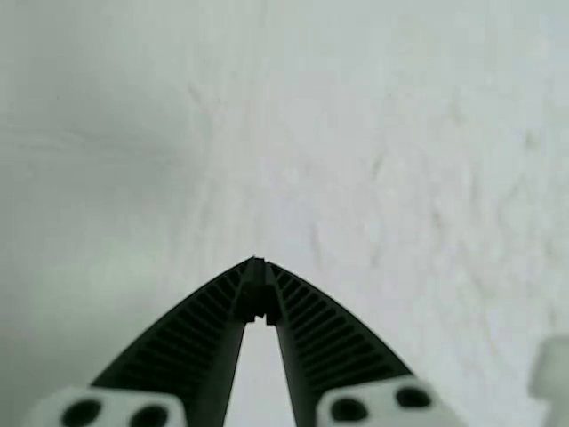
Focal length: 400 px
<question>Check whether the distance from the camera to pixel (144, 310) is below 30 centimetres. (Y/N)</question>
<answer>Y</answer>
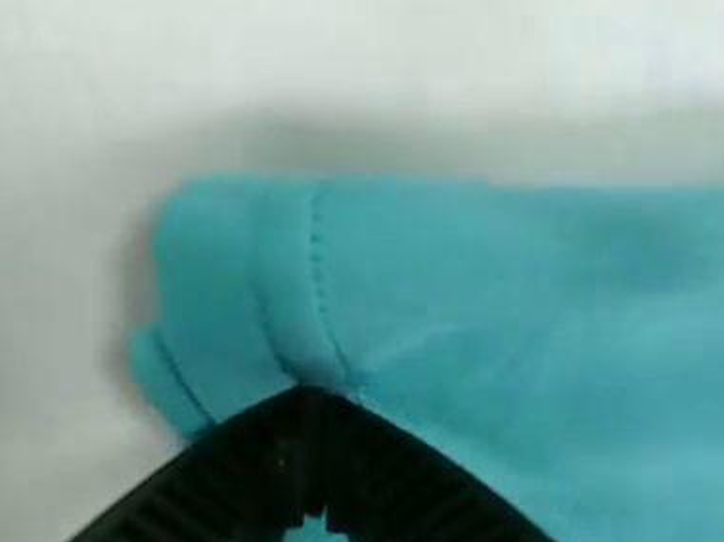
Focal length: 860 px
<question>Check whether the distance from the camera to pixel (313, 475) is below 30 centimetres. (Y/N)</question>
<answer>Y</answer>
